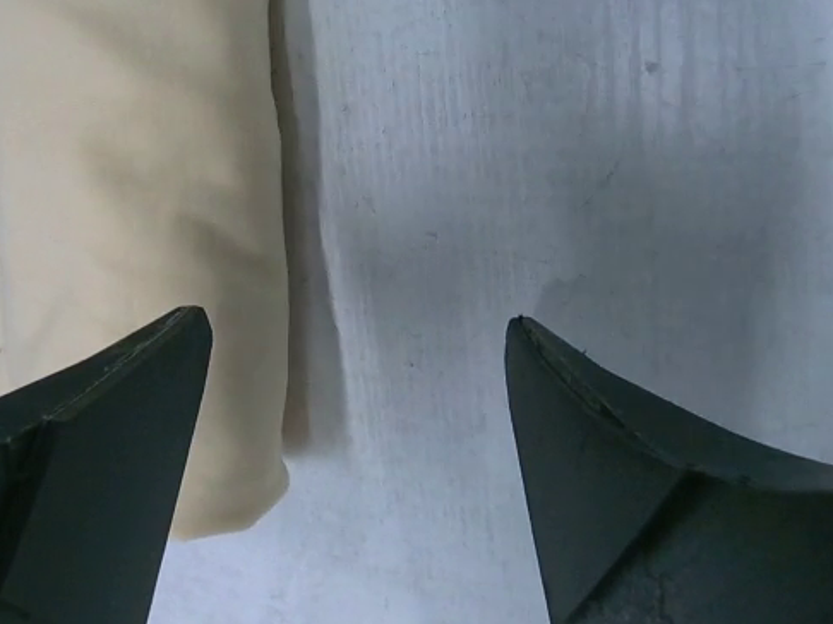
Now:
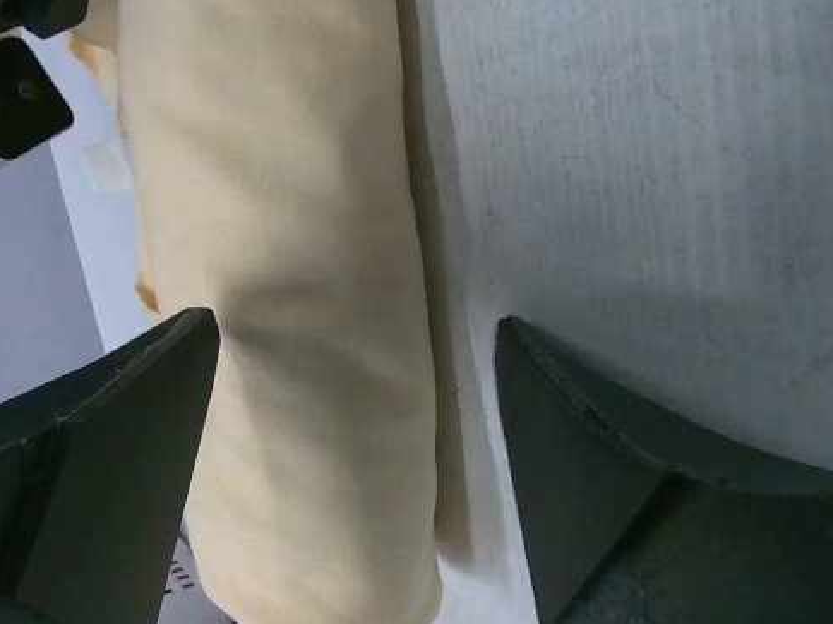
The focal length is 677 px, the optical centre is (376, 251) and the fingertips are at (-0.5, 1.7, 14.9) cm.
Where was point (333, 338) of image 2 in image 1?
[212, 213]
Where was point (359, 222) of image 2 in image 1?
[238, 106]
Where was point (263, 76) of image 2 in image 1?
out of view
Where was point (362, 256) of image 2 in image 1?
[239, 138]
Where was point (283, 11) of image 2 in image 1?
out of view
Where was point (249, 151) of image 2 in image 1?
[138, 33]
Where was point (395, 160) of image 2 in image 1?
[263, 60]
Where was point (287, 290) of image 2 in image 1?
[170, 164]
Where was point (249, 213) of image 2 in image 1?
[137, 90]
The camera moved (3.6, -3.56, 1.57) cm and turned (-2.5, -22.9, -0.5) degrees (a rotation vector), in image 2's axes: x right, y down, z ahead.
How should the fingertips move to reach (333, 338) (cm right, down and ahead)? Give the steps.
In image 1: (212, 213)
Lens distortion: small
Corrected for the turn = (212, 213) rotated by (2.5, 22.9, 0.5) degrees = (487, 183)
Disparity in y = 183 - 338 = -155 px
Pixels from centre = 183 - 251 = -68 px
Depth = (focal length * move down - pixels from centre * move ahead) / disparity = (677 * (-3.56) - (-68) * 1.57) / (-155) = (-2410.12 - (-106.76)) / (-155) = -2303.36 / (-155) = 14.9 cm
Right of the camera = (x - centre x) * depth / focal length = (333 - 376) * 14.9 / 677 = -0.9 cm
Down from the camera = (y - centre y) * depth / focal length = (338 - 251) * 14.9 / 677 = 1.9 cm
Offset = (right, down, depth) - fingertips = (-0.9, 1.9, 14.9) - (-0.5, 1.7, 14.9) = (-0.4, 0.2, 0.0) cm
Would closing now pinch that exact spot? yes
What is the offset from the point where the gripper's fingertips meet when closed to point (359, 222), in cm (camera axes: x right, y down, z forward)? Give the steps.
In image 1: (238, 106)
Lens distortion: small
Corrected for the turn = (238, 106) rotated by (2.5, 22.9, 0.5) degrees = (514, 74)
Disparity in x = 514 - 359 = 155 px
Pixels from centre = 514 - 376 = 138 px
Depth = (focal length * move right - pixels from centre * move ahead) / disparity = (677 * 3.6 - 138 * 1.57) / 155 = (2437.2 - 216.66) / 155 = 2220.54 / 155 = 14.3 cm
Right of the camera = (x - centre x) * depth / focal length = (359 - 376) * 14.3 / 677 = -0.4 cm
Down from the camera = (y - centre y) * depth / focal length = (222 - 251) * 14.3 / 677 = -0.6 cm
Offset = (right, down, depth) - fingertips = (-0.4, -0.6, 14.3) - (-0.5, 1.7, 14.9) = (0.1, -2.3, -0.6) cm
Would closing now pinch that exact spot? no
